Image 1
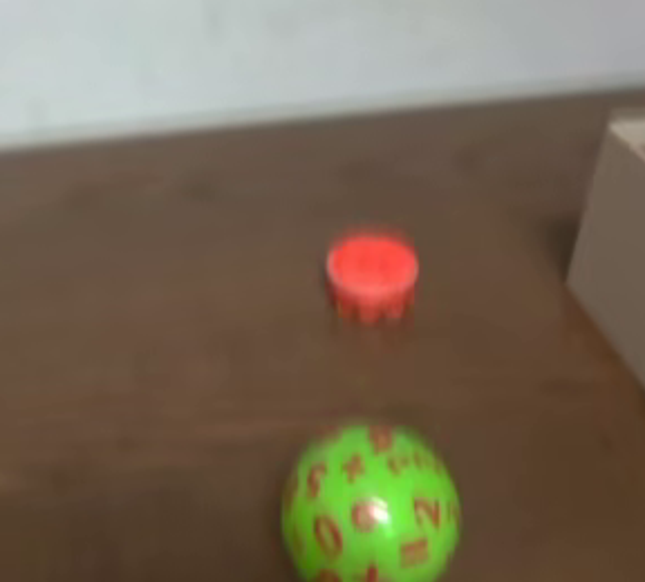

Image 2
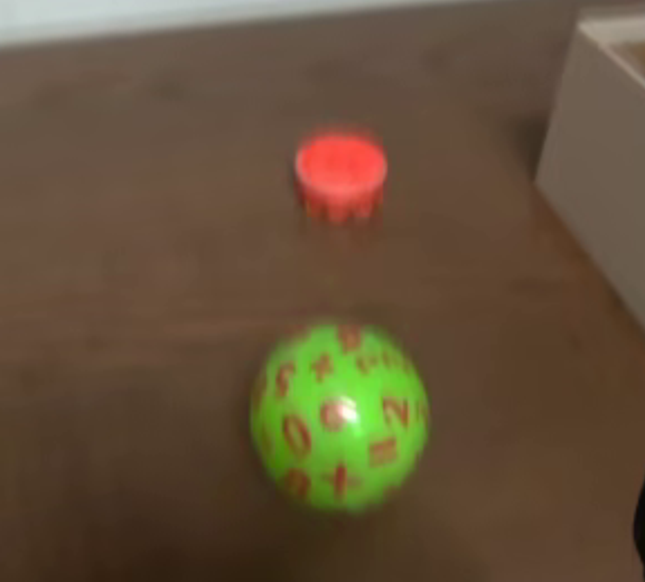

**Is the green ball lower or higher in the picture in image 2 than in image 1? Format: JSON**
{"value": "higher"}

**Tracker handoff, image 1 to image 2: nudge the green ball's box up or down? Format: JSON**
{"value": "up"}

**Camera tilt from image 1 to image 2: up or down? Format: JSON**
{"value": "down"}

